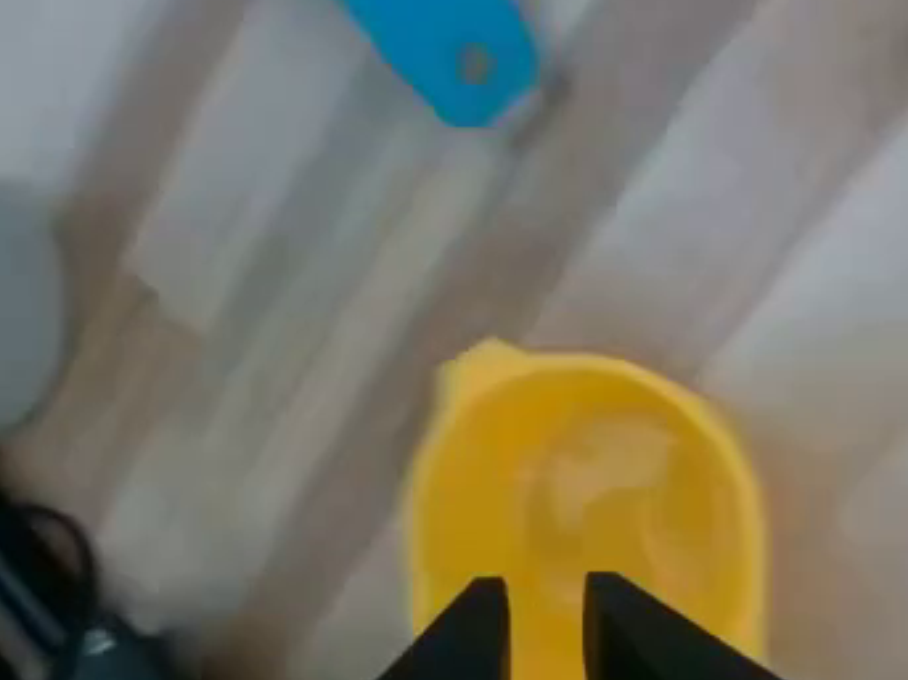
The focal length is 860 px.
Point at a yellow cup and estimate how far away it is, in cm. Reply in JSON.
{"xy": [594, 519], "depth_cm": 22.1}
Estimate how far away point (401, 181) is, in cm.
24.0
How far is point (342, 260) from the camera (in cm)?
25.1
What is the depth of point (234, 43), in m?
0.261
